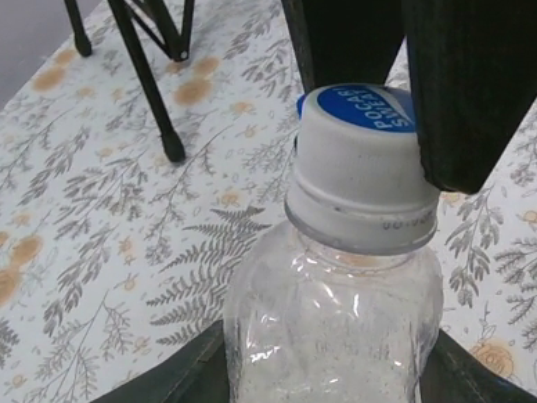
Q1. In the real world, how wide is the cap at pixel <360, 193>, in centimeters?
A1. From the image, the width of the cap at pixel <360, 193> is estimated at 2.5 cm.

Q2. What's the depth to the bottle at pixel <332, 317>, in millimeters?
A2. The camera is separated from the bottle at pixel <332, 317> by 112 mm.

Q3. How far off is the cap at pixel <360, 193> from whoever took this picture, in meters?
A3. The cap at pixel <360, 193> appears at a camera distance of 0.099 m.

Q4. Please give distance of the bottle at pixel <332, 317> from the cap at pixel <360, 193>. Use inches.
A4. As the crow flies, the bottle at pixel <332, 317> to the cap at pixel <360, 193> is 1.1 in.

